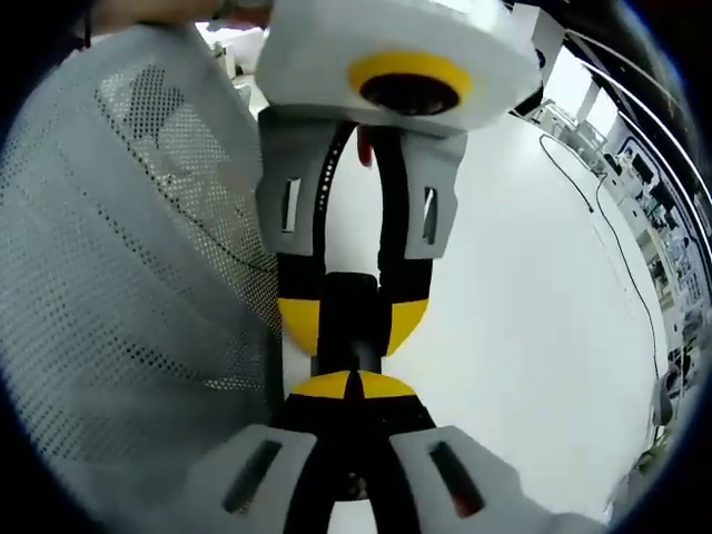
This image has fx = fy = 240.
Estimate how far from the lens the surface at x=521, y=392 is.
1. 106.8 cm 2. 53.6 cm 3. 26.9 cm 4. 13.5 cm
4
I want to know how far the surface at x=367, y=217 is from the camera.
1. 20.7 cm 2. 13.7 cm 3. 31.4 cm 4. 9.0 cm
1
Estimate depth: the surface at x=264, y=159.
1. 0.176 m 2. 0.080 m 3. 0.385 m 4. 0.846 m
2
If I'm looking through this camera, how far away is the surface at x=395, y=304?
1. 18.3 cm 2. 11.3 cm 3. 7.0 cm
2
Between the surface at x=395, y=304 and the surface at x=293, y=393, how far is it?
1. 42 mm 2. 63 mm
2
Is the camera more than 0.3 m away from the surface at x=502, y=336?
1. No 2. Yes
1
